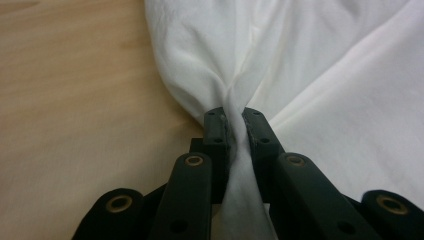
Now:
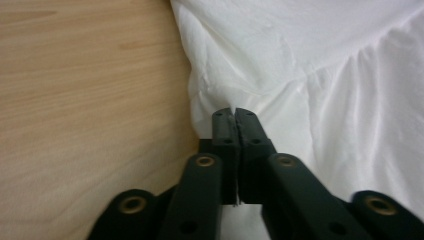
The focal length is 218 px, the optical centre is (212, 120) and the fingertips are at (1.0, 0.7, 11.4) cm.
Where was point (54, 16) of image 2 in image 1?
[36, 7]
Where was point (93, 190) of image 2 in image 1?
out of view
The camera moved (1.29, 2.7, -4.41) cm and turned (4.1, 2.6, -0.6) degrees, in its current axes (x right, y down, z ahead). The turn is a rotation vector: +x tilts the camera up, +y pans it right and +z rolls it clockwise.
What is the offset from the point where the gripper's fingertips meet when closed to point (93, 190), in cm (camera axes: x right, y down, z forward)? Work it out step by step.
Same point in image 1: out of view, so can't triangulate
Depth by eye ≈ 12.0 cm
Right of the camera = (x − centre x) × depth / focal length = (93 − 212) × 12.0 / 218 = -6.6 cm
Down from the camera = (y − centre y) × depth / focal length = (190 − 120) × 12.0 / 218 = 3.9 cm
Offset = (right, down, depth) − fingertips = (-6.6, 3.9, 12.0) − (1.0, 0.7, 11.4) = (-7.6, 3.2, 0.6) cm
Between the fingers? no
